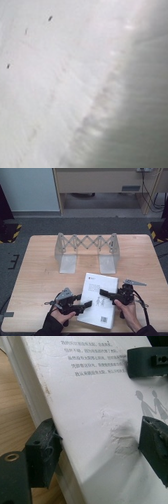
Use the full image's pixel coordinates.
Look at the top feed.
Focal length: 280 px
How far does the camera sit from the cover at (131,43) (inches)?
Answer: Around 2.0 inches.
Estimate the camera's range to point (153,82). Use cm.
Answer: That's 5.2 centimetres.
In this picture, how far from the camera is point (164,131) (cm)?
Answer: 5.4 centimetres or so.
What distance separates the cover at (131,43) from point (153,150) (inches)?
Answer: Close to 0.8 inches.
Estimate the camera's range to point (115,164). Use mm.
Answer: The depth is 53 millimetres.
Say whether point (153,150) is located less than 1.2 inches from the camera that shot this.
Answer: no
